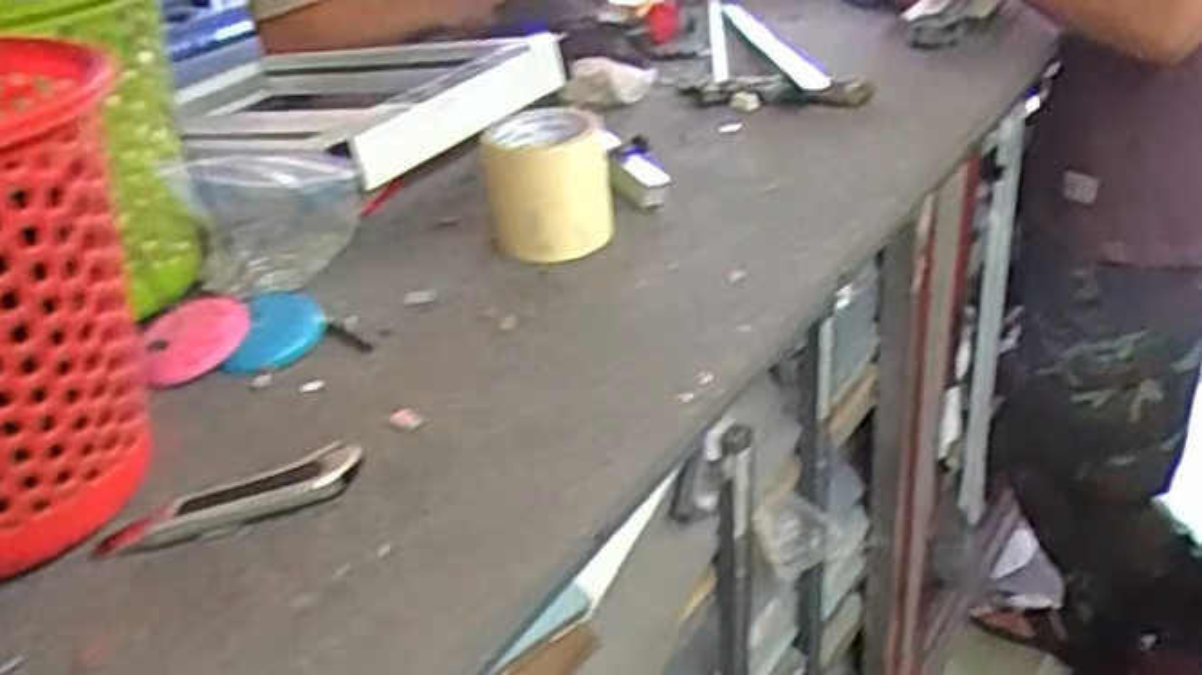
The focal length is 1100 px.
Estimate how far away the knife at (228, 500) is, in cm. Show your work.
Edge pixels: (92, 556), (362, 459)
Physical span across the view ≈ 16.6 cm
Apparent span = sqrt((362 - 92)^2 + (556 - 459)^2) = 287 px
Depth = focal length * physical span / apparent span = 1100 * 16.6 / 287 = 63.6 cm
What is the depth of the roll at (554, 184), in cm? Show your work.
Edge pixels: (548, 107), (548, 264)
Physical span across the view ≈ 12.8 cm
Apparent span = 264 - 107 = 157 px
Depth = focal length * physical span / apparent span = 1100 * 12.8 / 157 = 89.7 cm
